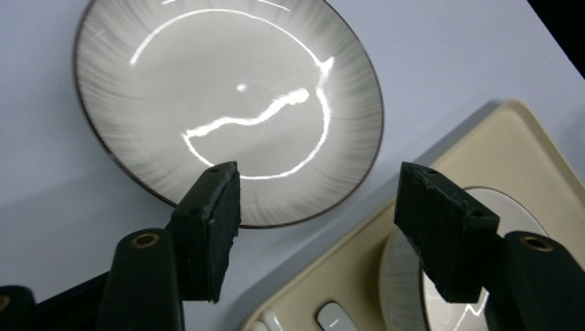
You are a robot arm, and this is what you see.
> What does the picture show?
A black robot gripper is above a white surface with a shiny grey-white plate and a beige tray holding a white round dish and other light-coloured items.
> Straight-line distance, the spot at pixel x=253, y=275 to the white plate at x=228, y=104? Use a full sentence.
A string stretched from the spot at pixel x=253, y=275 to the white plate at x=228, y=104 would measure 106 millimetres.
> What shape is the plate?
The plate is round.
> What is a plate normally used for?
Serving food
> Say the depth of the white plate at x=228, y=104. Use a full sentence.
From the look of it, the white plate at x=228, y=104 is 191 millimetres from the camera.
